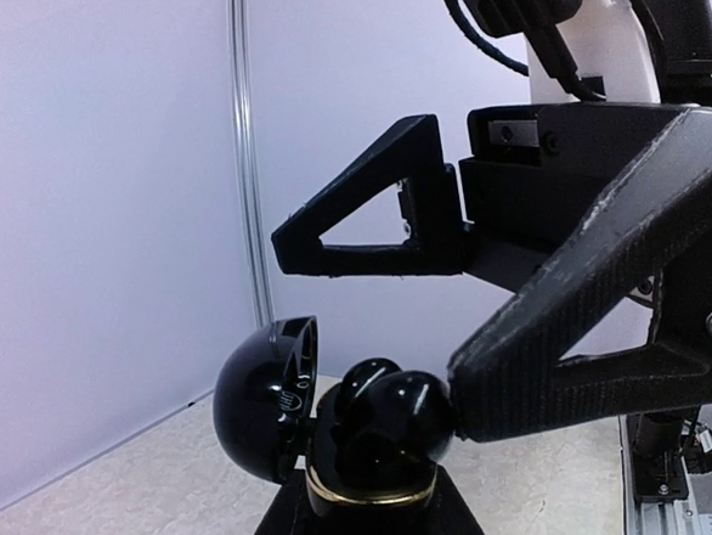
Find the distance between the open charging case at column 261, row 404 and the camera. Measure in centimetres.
Its depth is about 8.4 centimetres.
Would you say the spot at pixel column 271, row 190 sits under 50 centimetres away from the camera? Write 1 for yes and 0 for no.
0
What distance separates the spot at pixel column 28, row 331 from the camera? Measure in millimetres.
About 492 millimetres from the camera.
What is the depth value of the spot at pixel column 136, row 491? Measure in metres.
0.470 metres from the camera.
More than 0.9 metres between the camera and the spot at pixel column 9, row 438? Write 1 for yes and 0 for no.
0
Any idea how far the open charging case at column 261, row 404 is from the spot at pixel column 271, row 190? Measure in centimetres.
85.0 centimetres
